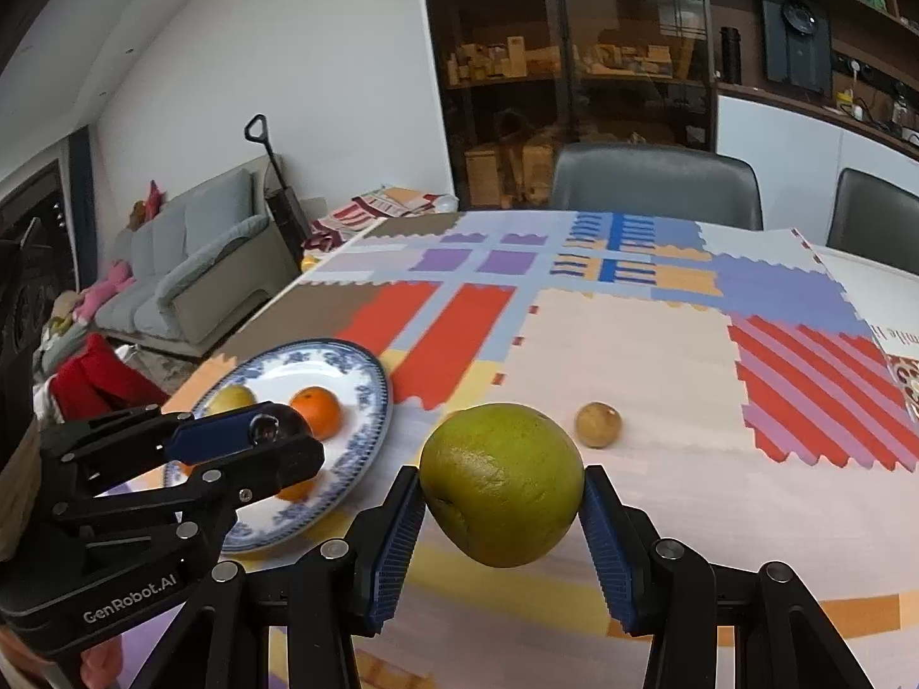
Filling the blank in 'the yellow fruit seen at (x=598, y=424) is to the ___ of the orange seen at (x=317, y=407)', which word makes it true, right or left?
Answer: right
From this camera angle, which side of the orange seen at (x=317, y=407) should you search to find the green fruit seen at (x=500, y=469): right or left?
Answer: right
If the wrist turned the camera toward the yellow fruit seen at (x=598, y=424), would it be turning right or left?
Answer: right
Suppose a lens blur is added that grows stronger with distance from the camera. Which of the orange seen at (x=317, y=407) or the green fruit seen at (x=500, y=469) would be less blurred?
Answer: the green fruit
